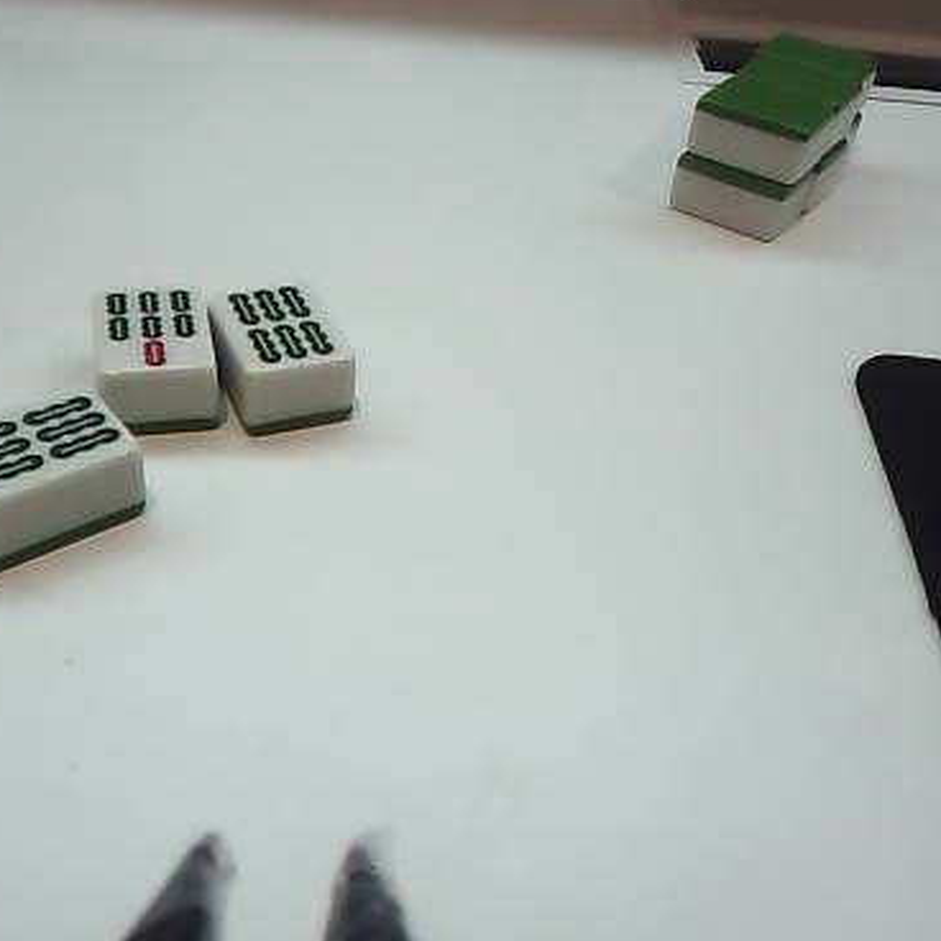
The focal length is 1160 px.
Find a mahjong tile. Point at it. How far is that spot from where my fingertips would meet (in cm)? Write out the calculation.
Where the fingertips would meet: at (279, 897), depth: about 9.5 cm
Mahjong tile: at (31, 479), depth: about 27.2 cm
Forward = object depth - fingertip depth = 27.2 - 9.5 = 17.7 cm
Right of the fingertips: about -7.5 cm
Down from the fingertips: about -2.7 cm
Straight-line distance = sqrt(forward^2 + right^2 + down^2) = sqrt(17.7^2 + (-7.5)^2 + (-2.7)^2) = 19.4 cm
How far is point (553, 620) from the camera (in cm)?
27.8
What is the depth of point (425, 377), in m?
0.35
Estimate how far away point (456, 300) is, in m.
0.39
